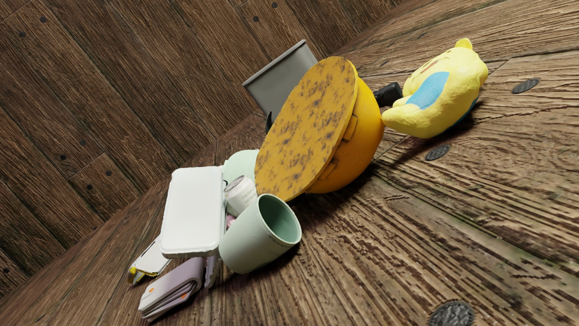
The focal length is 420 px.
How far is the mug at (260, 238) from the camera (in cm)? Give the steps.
Edge pixels: (228, 268), (290, 207)
Real size parallel to the image plane ~ 12.7 cm
Size in pixels = sqrt((290 - 228)**2 + (268 - 207)**2) = 87 px
Depth = focal length * real size / size in pixels = 420 * 12.7 / 87 = 61.3 cm
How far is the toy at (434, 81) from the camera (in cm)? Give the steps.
Edge pixels: (388, 127), (483, 62)
Real size parallel to the image plane ~ 18.0 cm
Size in pixels = sqrt((483 - 388)**2 + (127 - 62)**2) = 115 px
Depth = focal length * real size / size in pixels = 420 * 18.0 / 115 = 65.7 cm
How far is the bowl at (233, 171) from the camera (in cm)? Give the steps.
Edge pixels: (242, 150), (233, 215)
Real size parallel to the image plane ~ 13.6 cm
Size in pixels = sqrt((242 - 233)**2 + (215 - 150)**2) = 66 px
Depth = focal length * real size / size in pixels = 420 * 13.6 / 66 = 86.5 cm
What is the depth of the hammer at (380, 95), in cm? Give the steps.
Edge pixels: (265, 124), (402, 91)
Real size parallel to the image plane ~ 29.3 cm
Size in pixels = sqrt((402 - 265)**2 + (124 - 91)**2) = 141 px
Depth = focal length * real size / size in pixels = 420 * 29.3 / 141 = 87.3 cm
